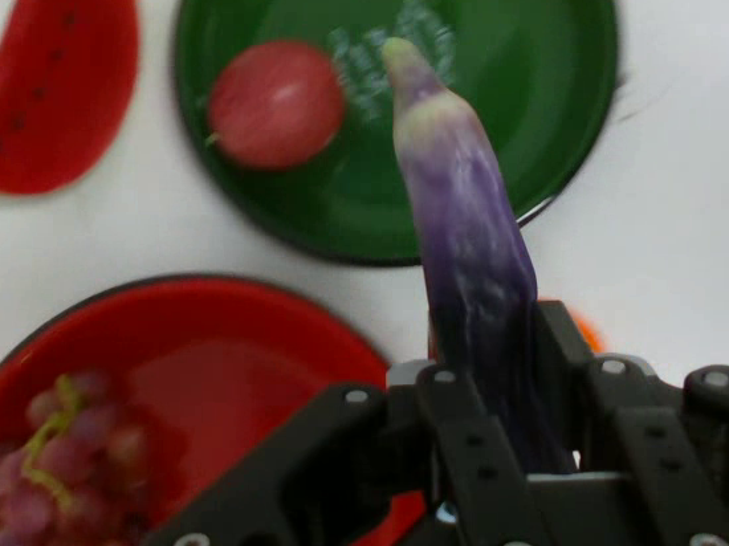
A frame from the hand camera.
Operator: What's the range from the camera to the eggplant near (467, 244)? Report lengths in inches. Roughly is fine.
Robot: 7 inches
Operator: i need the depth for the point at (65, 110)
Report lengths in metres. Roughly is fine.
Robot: 0.39 metres
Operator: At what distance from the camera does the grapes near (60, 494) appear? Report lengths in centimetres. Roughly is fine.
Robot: 34 centimetres
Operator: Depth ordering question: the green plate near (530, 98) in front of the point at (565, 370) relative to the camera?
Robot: no
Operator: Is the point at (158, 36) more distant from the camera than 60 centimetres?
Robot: no
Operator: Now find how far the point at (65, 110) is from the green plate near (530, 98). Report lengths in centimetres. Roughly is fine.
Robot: 23 centimetres
